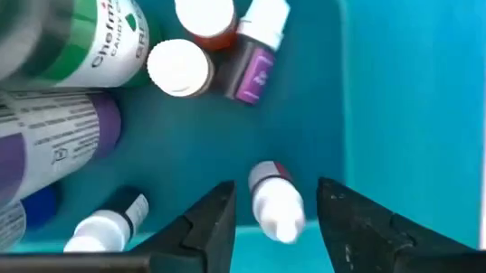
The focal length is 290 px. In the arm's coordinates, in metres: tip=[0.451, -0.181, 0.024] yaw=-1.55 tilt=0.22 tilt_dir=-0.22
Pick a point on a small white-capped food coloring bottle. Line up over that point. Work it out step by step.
Small white-capped food coloring bottle: at (275, 205)
Going straight down, the gripper lands at: (273, 186)
Gap right in the image ≈ -0.003 m
Gap up in the image ≈ 0.001 m
Image right, in the arm's axes = (cos(yaw), sin(yaw)) = (cos(-1.55), sin(-1.55)) = (0.021, -1.000)
Image up, in the arm's axes = (-sin(yaw), cos(yaw)) = (1.000, 0.021)
Move = gap right · image right + gap up · image up = -0.003 · (0.021, -1.000) + 0.001 · (1.000, 0.021) = (0.001, 0.003) m
New position = tip + move = (0.451, -0.181) + (0.001, 0.003) = (0.452, -0.178) m
Length of the move = √(0.001² + 0.003²) = 0.003 m
Lined up before the move (within 0.02 m)? 0.003 < 0.02, so yes
